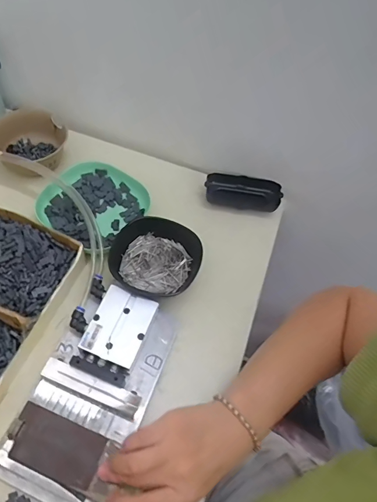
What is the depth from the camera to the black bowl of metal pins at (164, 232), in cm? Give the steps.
Edge pixels: (107, 257), (202, 257)
Real size across the view ≈ 12.2 cm
Size in pixels = 202 - 107 = 95 px
Focal length ≈ 370 px
Distance from the camera = focal length × real size / size in pixels = 370 × 12.2 / 95 = 47.5 cm
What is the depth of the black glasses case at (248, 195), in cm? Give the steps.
Edge pixels: (204, 184), (281, 199)
Real size across the view ≈ 11.6 cm
Size in pixels = √((281 - 204)² + (199 - 184)²) = 78 px
Distance from the camera = focal length × real size / size in pixels = 370 × 11.6 / 78 = 55.0 cm
